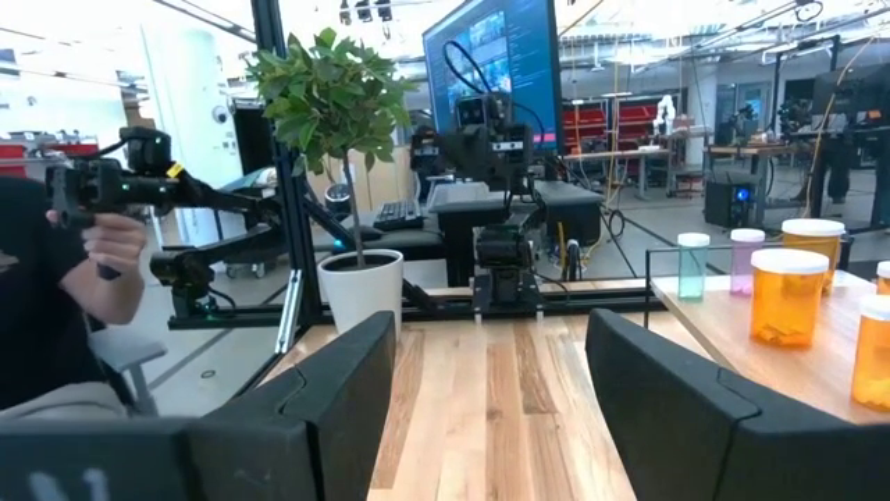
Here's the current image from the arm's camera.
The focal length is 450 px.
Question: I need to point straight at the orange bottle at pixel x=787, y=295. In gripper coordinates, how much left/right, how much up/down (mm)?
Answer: right by 227mm / down by 83mm

